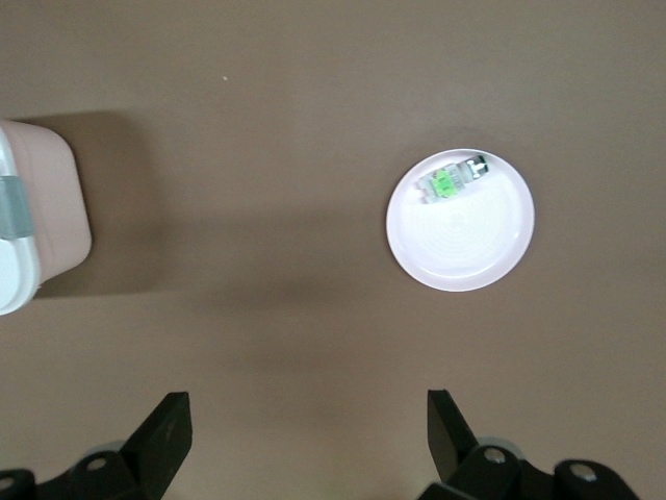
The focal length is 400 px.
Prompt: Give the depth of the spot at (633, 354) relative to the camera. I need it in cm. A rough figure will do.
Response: about 55 centimetres

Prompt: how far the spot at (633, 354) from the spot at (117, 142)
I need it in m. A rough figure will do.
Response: about 0.77 metres

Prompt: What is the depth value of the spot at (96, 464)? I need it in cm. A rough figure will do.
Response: about 10 centimetres

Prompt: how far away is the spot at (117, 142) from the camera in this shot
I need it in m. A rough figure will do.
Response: about 0.55 metres

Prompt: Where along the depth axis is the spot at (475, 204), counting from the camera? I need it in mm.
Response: about 522 millimetres

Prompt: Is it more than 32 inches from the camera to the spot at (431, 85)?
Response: no

